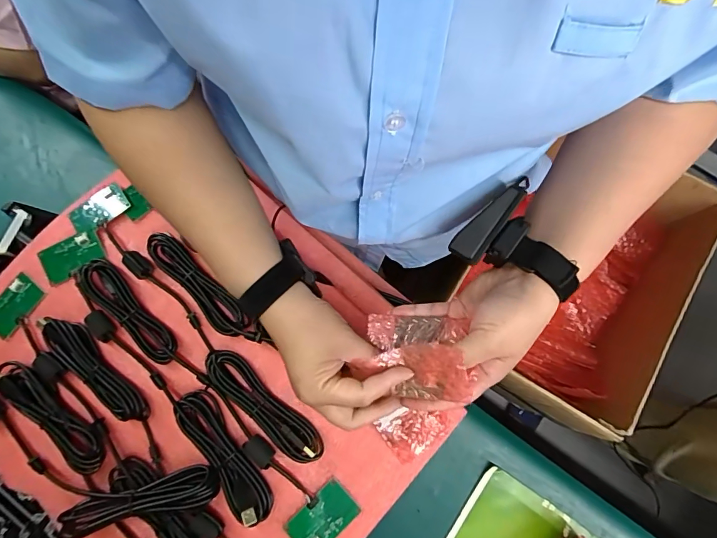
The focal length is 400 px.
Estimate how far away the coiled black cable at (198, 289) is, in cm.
45.7
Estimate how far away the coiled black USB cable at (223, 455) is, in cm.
40.9
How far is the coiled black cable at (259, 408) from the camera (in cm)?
42.6
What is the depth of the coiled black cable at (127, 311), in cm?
44.9
